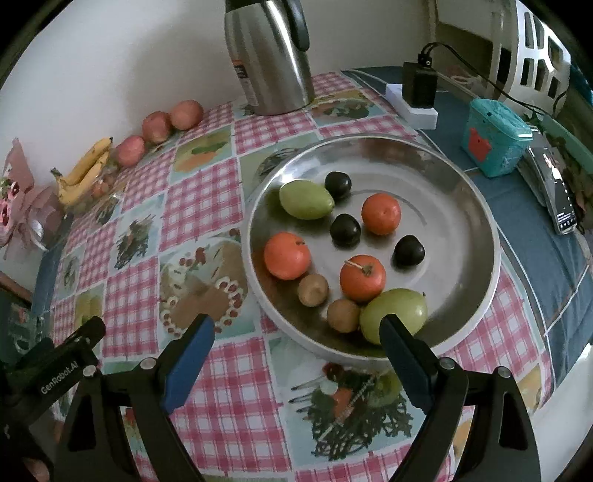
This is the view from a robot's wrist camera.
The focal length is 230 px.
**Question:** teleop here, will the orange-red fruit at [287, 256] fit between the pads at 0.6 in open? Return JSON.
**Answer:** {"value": false}

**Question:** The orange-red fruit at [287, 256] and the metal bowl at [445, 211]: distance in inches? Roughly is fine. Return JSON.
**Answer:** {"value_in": 7}

